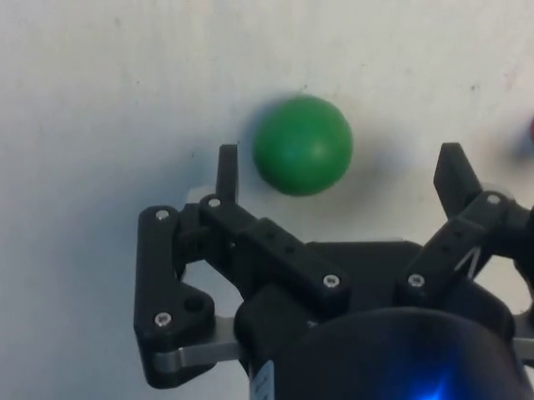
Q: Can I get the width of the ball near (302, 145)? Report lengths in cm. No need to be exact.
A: 4 centimetres
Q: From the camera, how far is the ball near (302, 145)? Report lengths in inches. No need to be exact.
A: 9 inches
